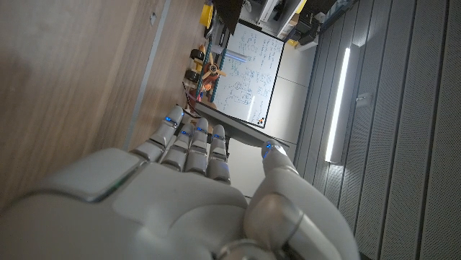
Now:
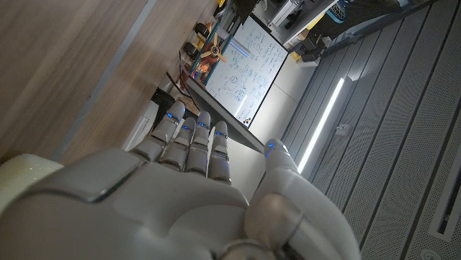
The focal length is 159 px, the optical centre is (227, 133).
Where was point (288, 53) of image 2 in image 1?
[284, 42]
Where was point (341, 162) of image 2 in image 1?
[371, 134]
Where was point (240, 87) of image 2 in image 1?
[245, 91]
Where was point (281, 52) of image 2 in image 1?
[276, 44]
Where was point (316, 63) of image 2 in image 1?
[315, 42]
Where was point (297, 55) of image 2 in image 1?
[293, 41]
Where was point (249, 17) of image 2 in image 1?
[238, 23]
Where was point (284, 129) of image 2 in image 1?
[300, 117]
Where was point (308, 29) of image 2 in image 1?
[298, 13]
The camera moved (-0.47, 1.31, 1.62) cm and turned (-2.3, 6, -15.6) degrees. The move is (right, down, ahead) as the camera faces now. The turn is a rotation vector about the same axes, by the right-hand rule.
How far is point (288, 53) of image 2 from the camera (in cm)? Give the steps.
Same point in image 1: (284, 42)
Lens distortion: small, but non-square pixels can throw off triangulation
Depth ≈ 242.0 cm
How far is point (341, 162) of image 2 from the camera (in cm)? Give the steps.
Same point in image 1: (371, 134)
Lens distortion: small
With the camera's turn undone = (371, 134) rotated by (2.3, -6, 15.6) degrees = (339, 161)
Parallax in x = 339 − 341 = -2 px, too small to triangulate
Depth ≈ 156.8 cm
